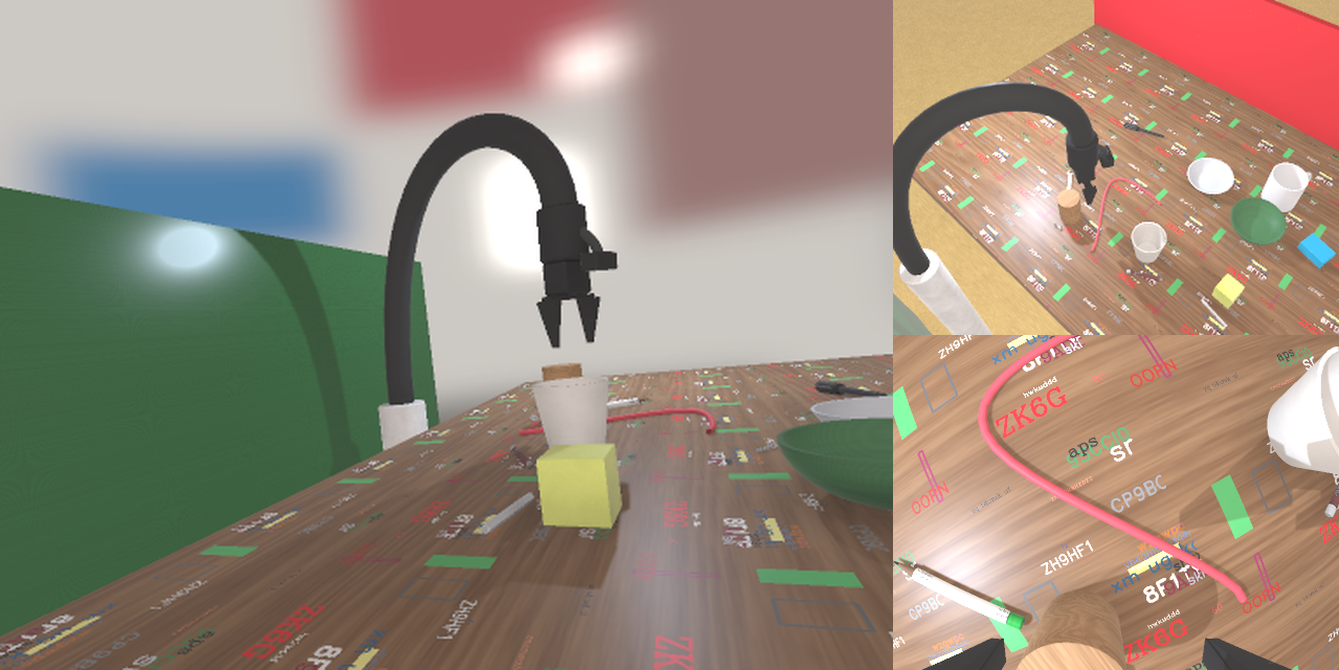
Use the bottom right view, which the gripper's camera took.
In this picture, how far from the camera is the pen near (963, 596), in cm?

about 18.6 cm

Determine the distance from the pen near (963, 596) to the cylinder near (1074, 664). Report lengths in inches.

about 4.3 in

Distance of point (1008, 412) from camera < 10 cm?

no

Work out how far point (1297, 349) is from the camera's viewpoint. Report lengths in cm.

about 20.5 cm

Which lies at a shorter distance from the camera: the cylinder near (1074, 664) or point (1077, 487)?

the cylinder near (1074, 664)

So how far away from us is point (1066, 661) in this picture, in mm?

about 122 mm

